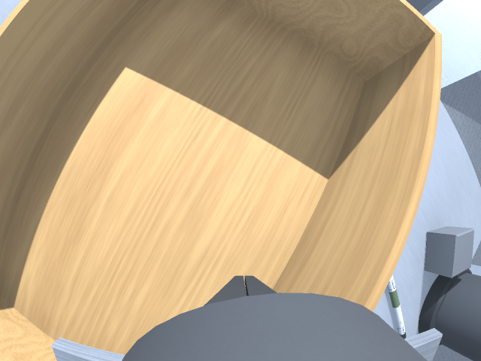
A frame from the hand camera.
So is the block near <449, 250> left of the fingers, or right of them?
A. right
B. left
A

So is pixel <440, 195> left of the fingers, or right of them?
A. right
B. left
A

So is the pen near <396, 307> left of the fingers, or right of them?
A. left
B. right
B

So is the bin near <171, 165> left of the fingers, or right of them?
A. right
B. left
B

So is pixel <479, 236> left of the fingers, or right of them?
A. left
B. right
B

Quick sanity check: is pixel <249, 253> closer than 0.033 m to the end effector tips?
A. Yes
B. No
A

